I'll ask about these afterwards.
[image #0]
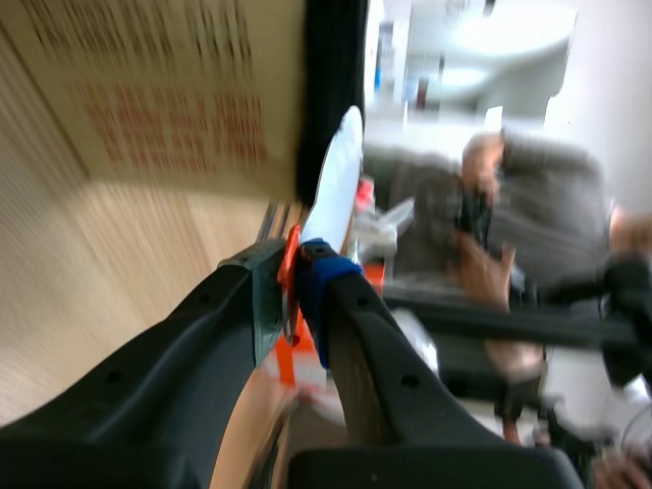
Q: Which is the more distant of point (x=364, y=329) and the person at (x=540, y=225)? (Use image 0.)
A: the person at (x=540, y=225)
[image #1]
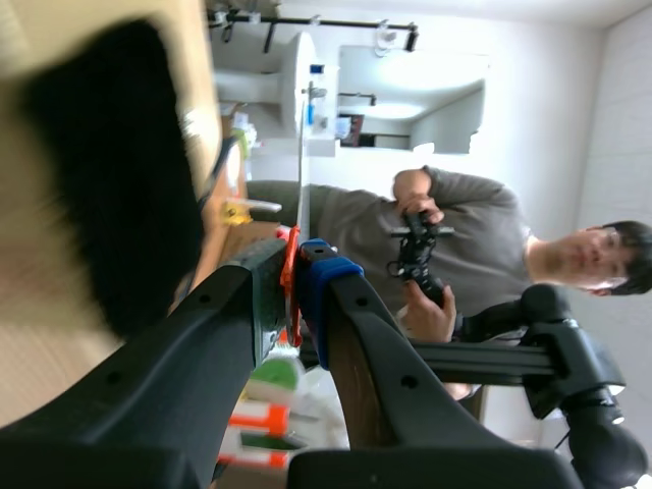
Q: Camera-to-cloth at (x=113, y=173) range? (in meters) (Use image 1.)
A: about 0.112 m
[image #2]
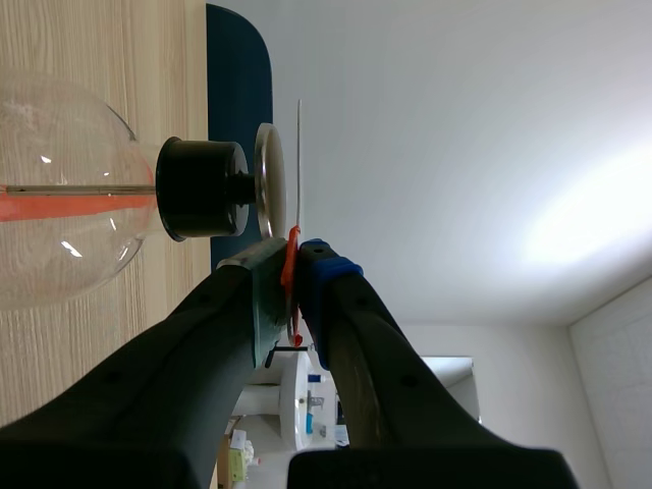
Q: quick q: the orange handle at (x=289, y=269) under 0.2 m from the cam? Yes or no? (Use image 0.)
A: yes
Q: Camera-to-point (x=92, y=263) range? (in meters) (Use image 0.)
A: about 0.182 m
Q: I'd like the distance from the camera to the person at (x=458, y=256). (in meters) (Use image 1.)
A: about 0.982 m
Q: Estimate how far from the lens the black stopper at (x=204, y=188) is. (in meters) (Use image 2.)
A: about 0.139 m
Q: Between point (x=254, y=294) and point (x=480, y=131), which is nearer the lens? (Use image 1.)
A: point (x=254, y=294)
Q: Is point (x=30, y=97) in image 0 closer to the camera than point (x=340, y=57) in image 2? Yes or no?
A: yes
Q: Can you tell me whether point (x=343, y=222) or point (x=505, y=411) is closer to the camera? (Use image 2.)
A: point (x=343, y=222)
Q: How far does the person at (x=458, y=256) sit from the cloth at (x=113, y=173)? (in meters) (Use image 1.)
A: about 0.950 m
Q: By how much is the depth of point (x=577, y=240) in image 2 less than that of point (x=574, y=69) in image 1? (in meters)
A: 0.606 m
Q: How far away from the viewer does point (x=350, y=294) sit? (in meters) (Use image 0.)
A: about 0.082 m
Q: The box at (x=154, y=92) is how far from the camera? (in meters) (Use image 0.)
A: about 0.134 m
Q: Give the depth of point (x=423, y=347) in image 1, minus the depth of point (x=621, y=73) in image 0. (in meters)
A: -1.365 m
